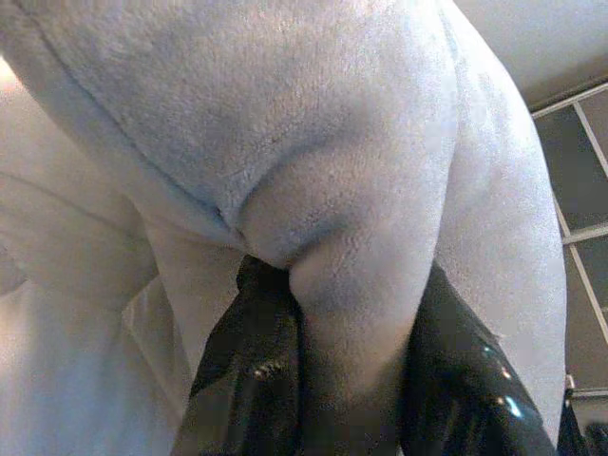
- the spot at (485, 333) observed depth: 6 cm
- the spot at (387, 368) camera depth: 7 cm
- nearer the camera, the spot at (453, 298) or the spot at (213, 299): The spot at (453, 298)
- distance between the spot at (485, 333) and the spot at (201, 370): 5 cm
